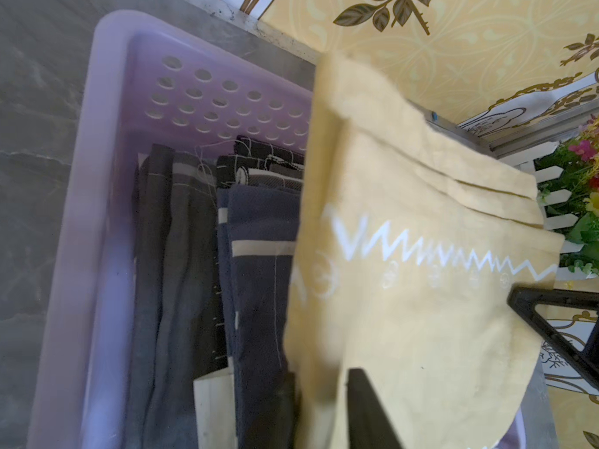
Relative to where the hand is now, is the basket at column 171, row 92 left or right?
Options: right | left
left
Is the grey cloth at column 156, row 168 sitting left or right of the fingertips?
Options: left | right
left
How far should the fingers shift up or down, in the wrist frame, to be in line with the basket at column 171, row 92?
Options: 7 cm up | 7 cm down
7 cm up
